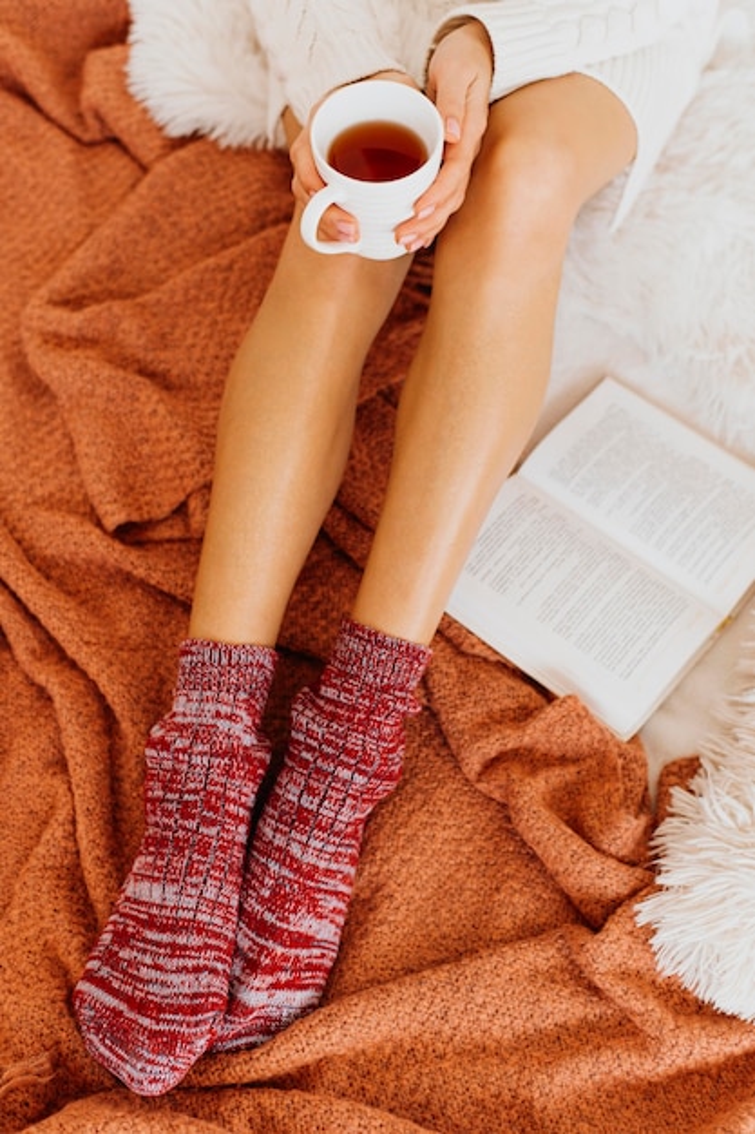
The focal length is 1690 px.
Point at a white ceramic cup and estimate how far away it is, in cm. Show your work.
Pixel: (372, 194)
Edges: (352, 252), (391, 82)
Apparent size = sqrt((391 - 352)^2 + (252 - 82)^2) = 174 px
Real size: about 11.2 cm
Distance from the camera = focal length * real size / apparent size = 1690 * 11.2 / 174 = 108.8 cm
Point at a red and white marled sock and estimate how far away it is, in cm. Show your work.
Pixel: (183, 875)
Edges: (133, 1089), (234, 647)
Apparent size = sqrt((234 - 133)^2 + (1089 - 647)^2) = 453 px
Real size: about 30.7 cm
Distance from the camera = focal length * real size / apparent size = 1690 * 30.7 / 453 = 114.5 cm
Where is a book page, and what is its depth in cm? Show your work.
Pixel: (578, 607)
Edges: (480, 538), (672, 680)
Apparent size = sqrt((672 - 480)^2 + (680 - 538)^2) = 239 px
Real size: about 18.5 cm
Distance from the camera = focal length * real size / apparent size = 1690 * 18.5 / 239 = 130.8 cm
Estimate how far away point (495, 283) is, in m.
1.164
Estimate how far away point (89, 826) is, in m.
1.224
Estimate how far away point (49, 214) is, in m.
1.459
